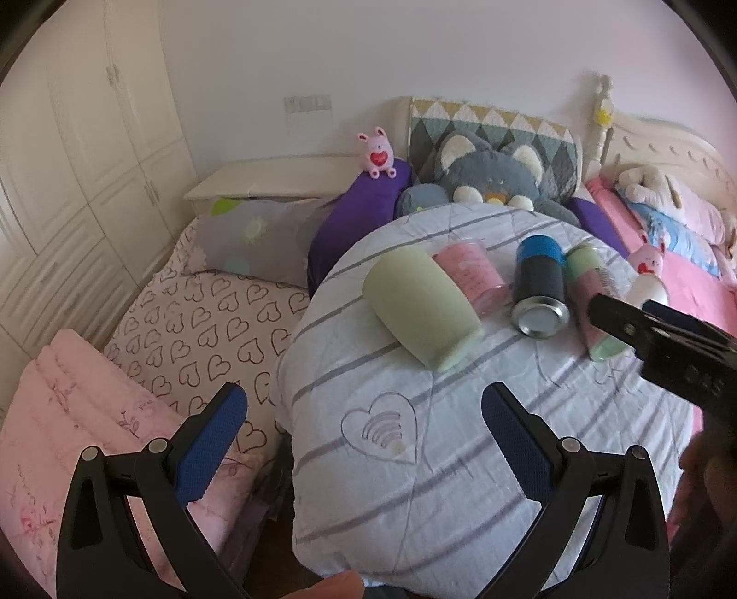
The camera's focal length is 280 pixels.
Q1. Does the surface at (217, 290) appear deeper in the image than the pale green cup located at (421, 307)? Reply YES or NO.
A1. YES

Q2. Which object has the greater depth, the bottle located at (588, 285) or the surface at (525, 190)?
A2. the surface at (525, 190)

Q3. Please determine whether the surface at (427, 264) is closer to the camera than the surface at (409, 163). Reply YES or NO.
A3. YES

